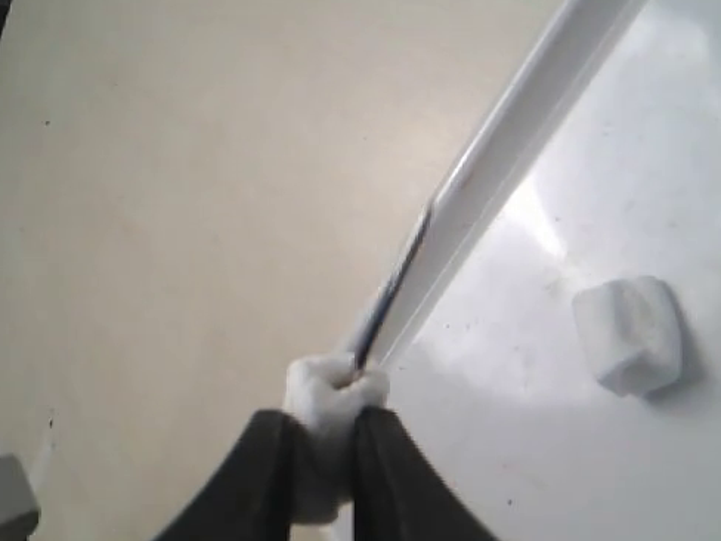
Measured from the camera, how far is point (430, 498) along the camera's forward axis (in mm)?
89

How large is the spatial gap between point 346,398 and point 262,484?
0.098 ft

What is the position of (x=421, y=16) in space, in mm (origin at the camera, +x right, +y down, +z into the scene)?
(22, -93, 270)

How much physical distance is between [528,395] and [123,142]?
0.327 metres

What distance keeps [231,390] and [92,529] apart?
147 millimetres

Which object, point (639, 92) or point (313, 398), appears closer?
point (313, 398)

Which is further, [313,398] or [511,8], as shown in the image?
[511,8]

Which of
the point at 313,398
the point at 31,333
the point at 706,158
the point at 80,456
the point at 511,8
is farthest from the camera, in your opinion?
the point at 31,333

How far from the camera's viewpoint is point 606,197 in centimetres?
20.4

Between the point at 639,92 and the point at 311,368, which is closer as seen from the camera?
the point at 311,368

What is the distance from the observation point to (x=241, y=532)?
79 millimetres

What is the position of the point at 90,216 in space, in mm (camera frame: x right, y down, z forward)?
(-175, -35, 467)

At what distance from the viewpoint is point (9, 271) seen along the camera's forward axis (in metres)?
0.567

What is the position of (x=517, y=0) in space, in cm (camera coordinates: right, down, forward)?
(5.1, -8.7, 23.9)

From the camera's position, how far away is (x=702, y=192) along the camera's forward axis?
186 millimetres

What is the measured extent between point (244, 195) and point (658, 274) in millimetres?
201

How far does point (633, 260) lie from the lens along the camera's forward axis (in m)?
0.196

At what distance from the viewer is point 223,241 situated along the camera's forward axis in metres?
0.347

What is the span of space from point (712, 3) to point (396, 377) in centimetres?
14.3

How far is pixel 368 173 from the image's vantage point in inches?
10.99

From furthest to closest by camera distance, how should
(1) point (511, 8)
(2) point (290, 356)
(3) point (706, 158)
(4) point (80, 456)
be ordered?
1. (4) point (80, 456)
2. (2) point (290, 356)
3. (1) point (511, 8)
4. (3) point (706, 158)

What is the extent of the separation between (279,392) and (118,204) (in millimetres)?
203

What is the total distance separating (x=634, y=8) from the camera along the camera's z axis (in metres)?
0.207
